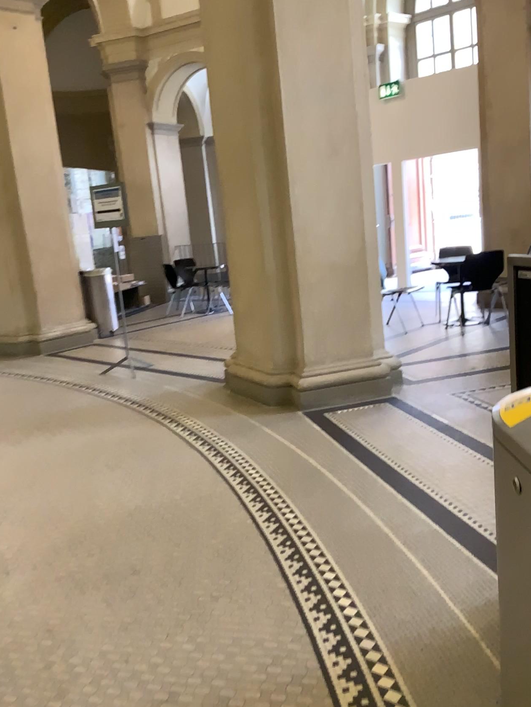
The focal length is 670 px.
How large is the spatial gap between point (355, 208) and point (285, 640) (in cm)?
319

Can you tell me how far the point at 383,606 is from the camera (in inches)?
93.8

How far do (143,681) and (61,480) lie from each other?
1.97m

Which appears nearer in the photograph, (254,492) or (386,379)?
(254,492)

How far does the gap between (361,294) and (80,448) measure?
2.21 m

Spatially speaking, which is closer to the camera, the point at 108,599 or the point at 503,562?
the point at 503,562

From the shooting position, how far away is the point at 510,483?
3.67 feet

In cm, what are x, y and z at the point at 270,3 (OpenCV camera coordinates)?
(3, -228, 435)

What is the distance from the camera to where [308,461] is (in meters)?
3.83

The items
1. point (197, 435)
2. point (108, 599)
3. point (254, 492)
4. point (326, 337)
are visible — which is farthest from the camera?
point (326, 337)

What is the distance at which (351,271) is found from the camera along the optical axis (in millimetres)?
4763

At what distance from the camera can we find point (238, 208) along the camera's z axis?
492cm

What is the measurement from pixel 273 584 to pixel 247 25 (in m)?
3.68

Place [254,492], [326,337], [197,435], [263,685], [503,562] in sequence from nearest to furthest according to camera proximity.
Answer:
[503,562], [263,685], [254,492], [197,435], [326,337]

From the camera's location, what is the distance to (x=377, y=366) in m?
4.93

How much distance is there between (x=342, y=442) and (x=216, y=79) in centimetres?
274

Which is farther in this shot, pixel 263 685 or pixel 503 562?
pixel 263 685

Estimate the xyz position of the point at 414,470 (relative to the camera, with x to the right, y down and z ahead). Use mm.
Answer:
(787, 616, 3550)

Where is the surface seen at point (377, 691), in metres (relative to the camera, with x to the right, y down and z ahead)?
(0.32, 0.98, 1.96)

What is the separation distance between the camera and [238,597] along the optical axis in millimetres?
2541

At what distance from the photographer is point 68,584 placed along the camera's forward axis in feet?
8.99

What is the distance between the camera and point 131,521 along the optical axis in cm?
327

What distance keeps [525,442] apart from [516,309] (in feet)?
3.70
